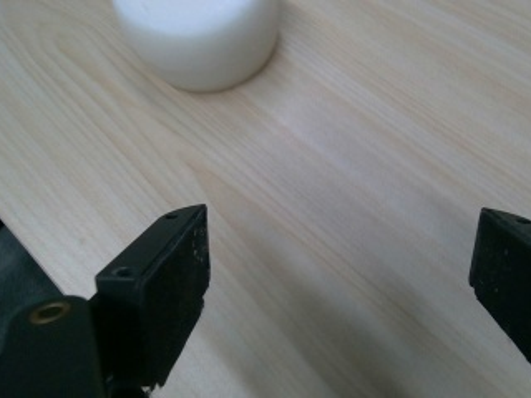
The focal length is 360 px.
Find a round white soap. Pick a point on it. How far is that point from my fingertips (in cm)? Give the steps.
Where the fingertips would meet: at (333, 219), depth ≈ 11.2 cm
Round white soap: at (203, 40), depth ≈ 13.5 cm
Forward = object depth - fingertip depth = 13.5 - 11.2 = 2.3 cm
Right of the fingertips ≈ -4.7 cm
Down from the fingertips ≈ -6.6 cm
Total distance = sqrt(forward^2 + right^2 + down^2) = sqrt(2.3^2 + (-4.7)^2 + (-6.6)^2) = 8.4 cm
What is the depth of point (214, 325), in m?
0.130
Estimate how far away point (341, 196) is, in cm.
14.5
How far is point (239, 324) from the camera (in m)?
0.130
